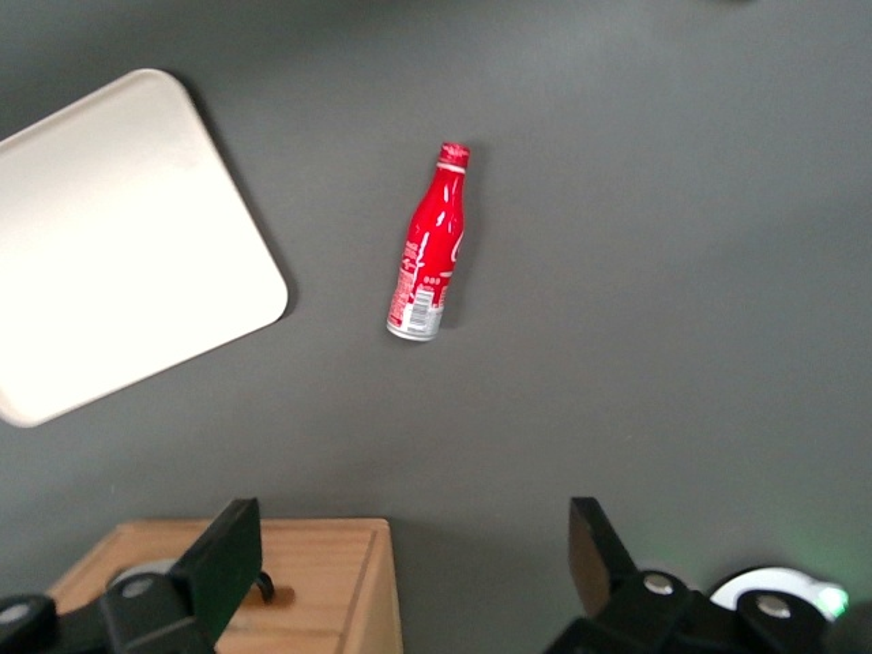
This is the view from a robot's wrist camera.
the bottle at pixel <429, 260> long side - 0.187 metres
the bottle at pixel <429, 260> range from camera - 0.488 metres
the bottle at pixel <429, 260> → the tray at pixel <124, 245> length - 0.324 metres
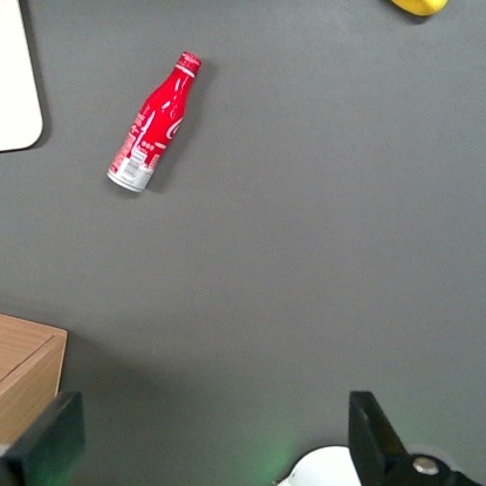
the bottle at pixel <155, 121> range from camera - 0.567 metres
